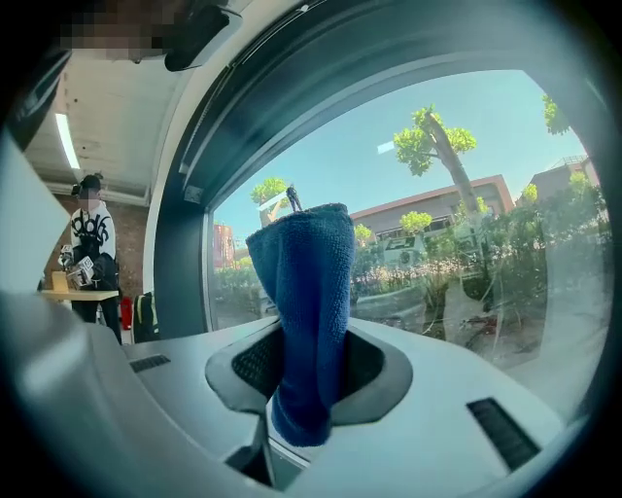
How far back from the lens is point (x=360, y=113)?
Options: 8.3 centimeters | 15.0 centimeters | 48.4 centimeters | 26.9 centimeters
Answer: 15.0 centimeters
How far back from the lens is point (x=276, y=164)?
Options: 22.9 centimeters | 15.2 centimeters
Answer: 22.9 centimeters
How far back from the lens is point (x=280, y=334)?
Options: 4.6 centimeters | 7.8 centimeters
Answer: 7.8 centimeters
